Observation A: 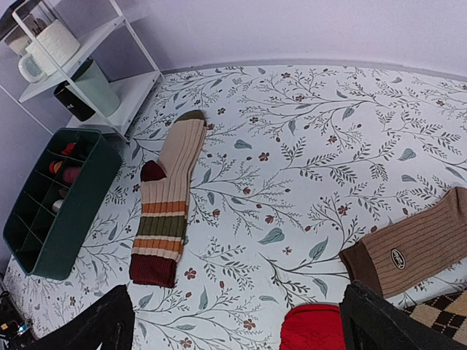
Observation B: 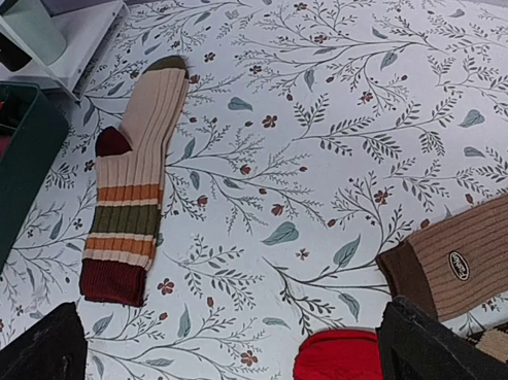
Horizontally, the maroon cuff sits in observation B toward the left.
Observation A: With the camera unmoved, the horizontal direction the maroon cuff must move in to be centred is right.
